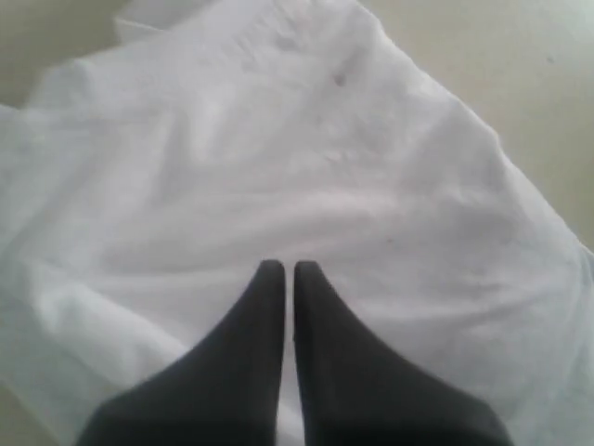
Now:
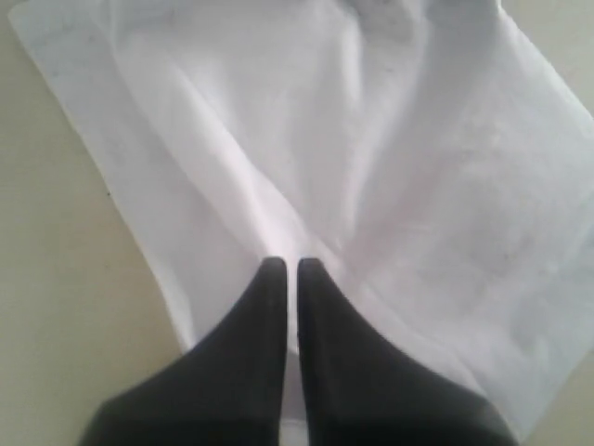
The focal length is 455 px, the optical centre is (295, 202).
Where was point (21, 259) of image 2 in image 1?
out of view
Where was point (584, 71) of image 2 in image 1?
[548, 155]
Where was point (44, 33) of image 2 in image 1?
out of view
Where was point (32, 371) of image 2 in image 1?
out of view
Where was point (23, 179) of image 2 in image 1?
out of view
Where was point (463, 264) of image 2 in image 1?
hidden
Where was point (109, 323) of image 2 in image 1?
out of view
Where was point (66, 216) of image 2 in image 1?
out of view
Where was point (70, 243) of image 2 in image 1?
out of view
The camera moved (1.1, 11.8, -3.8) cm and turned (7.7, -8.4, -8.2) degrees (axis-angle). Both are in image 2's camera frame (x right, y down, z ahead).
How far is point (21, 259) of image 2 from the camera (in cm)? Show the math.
In image 1: out of view, so can't triangulate
Depth by eye: about 21.5 cm
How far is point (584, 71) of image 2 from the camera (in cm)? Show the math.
In image 1: (548, 155)
Lens distortion: small
With the camera's turn undone = (548, 155) rotated by (-7.7, 8.4, 8.2) degrees = (644, 260)
Shift in y = 260 - 71 = 189 px
Pixels from centre = 260 - 202 = 58 px
Depth = (focal length * move down - pixels from centre * move ahead) / shift = (455 * 11.8 - 58 * (-3.8)) / 189 = (5369 - (-220.4)) / 189 = 5589.4 / 189 = 29.6 cm
